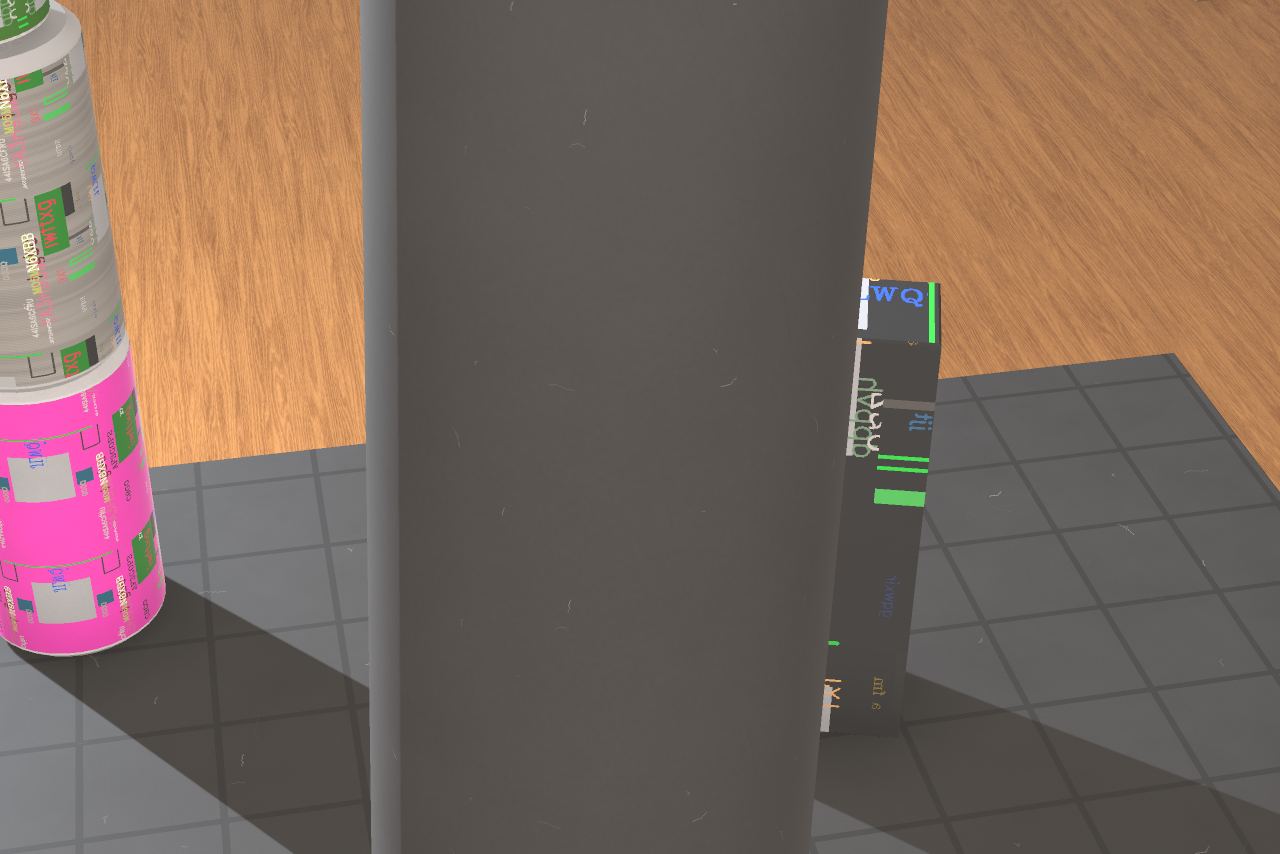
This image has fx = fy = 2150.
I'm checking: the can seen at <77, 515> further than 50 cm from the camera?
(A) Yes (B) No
(A) Yes

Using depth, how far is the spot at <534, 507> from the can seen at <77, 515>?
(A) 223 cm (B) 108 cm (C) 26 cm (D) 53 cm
(D) 53 cm

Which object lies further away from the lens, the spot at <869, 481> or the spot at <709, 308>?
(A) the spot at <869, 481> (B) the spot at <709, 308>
(A) the spot at <869, 481>

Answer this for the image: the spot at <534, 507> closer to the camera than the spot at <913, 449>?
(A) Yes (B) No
(A) Yes

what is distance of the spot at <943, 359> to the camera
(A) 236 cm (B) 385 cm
(A) 236 cm

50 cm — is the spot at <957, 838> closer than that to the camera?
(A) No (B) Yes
(A) No

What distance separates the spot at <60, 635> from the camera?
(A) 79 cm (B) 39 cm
(A) 79 cm

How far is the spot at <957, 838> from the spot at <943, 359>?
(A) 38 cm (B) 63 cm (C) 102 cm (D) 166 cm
(D) 166 cm

